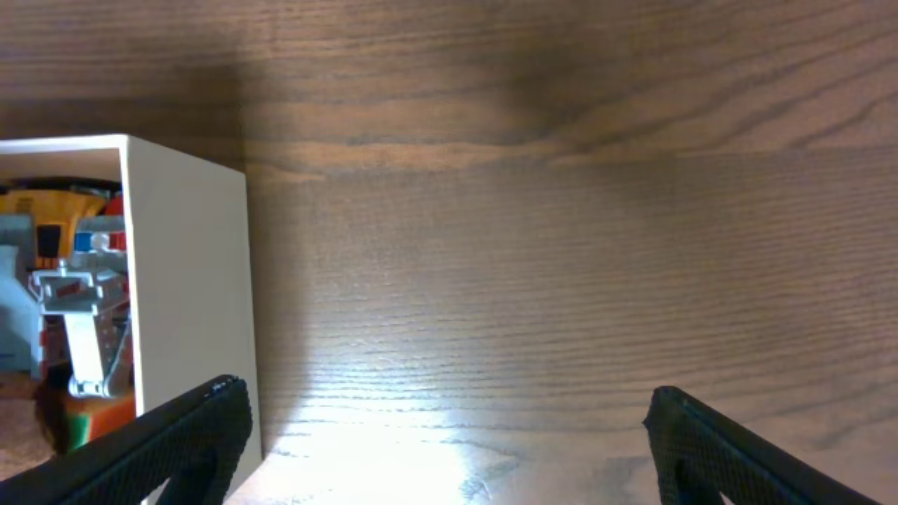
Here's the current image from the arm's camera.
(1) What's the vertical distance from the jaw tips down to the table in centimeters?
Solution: 18.5cm.
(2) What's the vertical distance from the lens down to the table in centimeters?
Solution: 28.0cm.
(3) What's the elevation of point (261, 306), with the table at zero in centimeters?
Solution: 0.0cm.
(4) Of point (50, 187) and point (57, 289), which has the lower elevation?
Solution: Point (50, 187).
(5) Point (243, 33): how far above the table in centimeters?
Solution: 0.0cm.
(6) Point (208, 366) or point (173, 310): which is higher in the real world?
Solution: Point (173, 310).
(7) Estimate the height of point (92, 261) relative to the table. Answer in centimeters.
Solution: 8.1cm.
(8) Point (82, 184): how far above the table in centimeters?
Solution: 4.1cm.
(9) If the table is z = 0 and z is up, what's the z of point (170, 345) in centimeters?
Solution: 7.9cm.
